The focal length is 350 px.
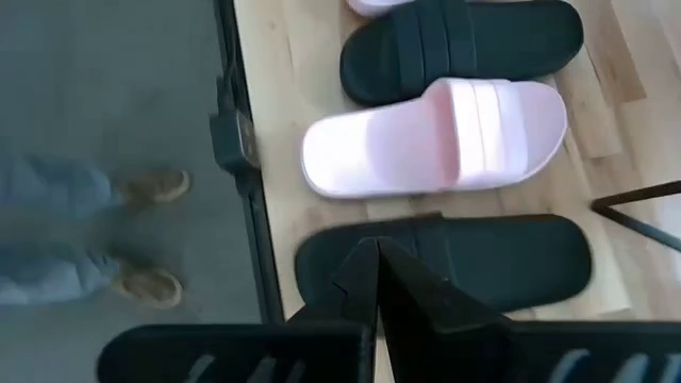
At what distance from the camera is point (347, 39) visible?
1.119 feet

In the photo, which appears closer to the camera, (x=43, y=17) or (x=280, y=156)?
(x=280, y=156)

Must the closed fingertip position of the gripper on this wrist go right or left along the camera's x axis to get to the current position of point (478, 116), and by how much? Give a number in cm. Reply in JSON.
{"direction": "right", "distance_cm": 9.8}

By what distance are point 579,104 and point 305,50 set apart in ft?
0.95

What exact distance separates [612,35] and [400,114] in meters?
0.26

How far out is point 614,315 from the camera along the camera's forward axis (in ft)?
1.04

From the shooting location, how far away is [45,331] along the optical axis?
3.536ft

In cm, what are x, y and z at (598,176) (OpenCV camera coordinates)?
(24.9, -1.6, 34.0)

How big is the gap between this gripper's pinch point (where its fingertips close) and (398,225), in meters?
0.20

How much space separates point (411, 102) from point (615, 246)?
240 millimetres

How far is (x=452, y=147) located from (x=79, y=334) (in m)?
1.31

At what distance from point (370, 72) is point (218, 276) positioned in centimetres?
96.6

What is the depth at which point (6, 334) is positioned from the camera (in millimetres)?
1075

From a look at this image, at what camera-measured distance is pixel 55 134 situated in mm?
1185

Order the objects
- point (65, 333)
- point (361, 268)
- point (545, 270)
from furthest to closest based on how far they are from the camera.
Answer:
point (65, 333) > point (545, 270) > point (361, 268)

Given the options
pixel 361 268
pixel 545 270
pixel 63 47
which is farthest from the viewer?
pixel 63 47

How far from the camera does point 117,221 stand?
1128 millimetres

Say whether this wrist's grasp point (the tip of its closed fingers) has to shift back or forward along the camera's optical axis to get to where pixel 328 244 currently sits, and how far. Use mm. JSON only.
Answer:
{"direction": "forward", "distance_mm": 194}

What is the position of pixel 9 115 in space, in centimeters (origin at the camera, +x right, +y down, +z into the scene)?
(-119.3, -26.9, 120.4)

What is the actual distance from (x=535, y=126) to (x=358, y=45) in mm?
178

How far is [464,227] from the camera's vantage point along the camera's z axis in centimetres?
29.4

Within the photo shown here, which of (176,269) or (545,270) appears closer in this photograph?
(545,270)

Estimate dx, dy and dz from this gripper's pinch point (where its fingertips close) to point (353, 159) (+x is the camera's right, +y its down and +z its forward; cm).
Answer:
(-0.5, -4.8, 19.9)

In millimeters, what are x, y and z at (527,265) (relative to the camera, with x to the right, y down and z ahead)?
(152, 63, 292)

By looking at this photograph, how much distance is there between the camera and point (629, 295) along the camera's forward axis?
32.0 cm

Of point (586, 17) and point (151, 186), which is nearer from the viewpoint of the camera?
point (586, 17)

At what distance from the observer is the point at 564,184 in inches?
13.32
